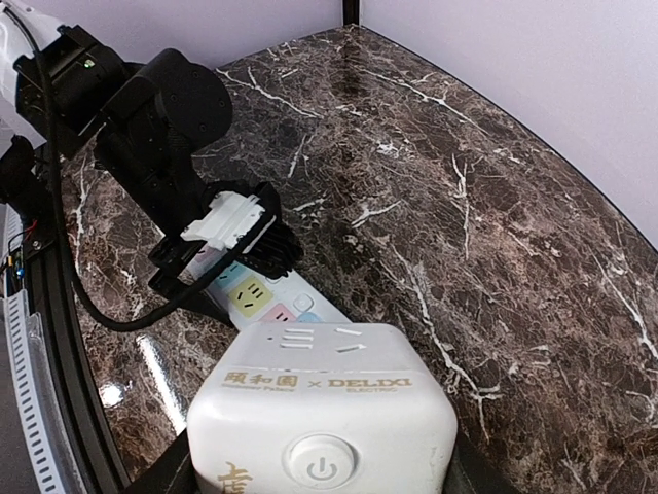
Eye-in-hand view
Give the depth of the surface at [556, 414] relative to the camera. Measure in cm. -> 27.1
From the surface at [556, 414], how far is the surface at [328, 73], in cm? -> 61.8
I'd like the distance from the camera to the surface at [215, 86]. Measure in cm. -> 21.2
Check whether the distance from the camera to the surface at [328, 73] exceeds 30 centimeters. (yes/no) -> Yes.
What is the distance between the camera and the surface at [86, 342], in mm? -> 336
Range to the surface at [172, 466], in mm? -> 69
